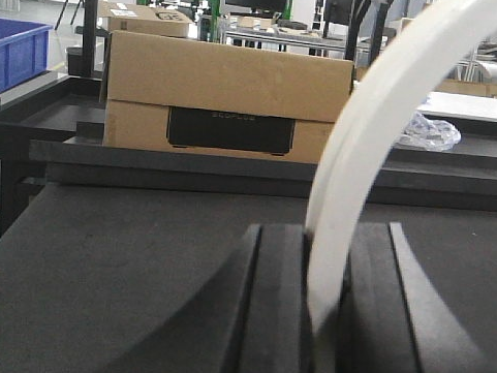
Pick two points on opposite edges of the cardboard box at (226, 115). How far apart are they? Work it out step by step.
True size ≈ 20.4 cm
Edge pixels: (223, 154), (232, 47)
Size in pixels = √((232 − 223)² + (154 − 47)²) = 107 px
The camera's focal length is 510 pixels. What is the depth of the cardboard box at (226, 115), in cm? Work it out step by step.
Distance from the camera = focal length × true size ÷ size in pixels = 510 × 20.4 ÷ 107 = 97.2 cm
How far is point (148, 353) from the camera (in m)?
0.07
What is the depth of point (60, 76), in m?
1.55
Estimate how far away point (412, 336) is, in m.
0.07
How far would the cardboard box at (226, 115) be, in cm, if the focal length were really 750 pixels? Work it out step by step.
Distance from the camera = focal length × true size ÷ size in pixels = 750 × 20.4 ÷ 107 = 143.0 cm
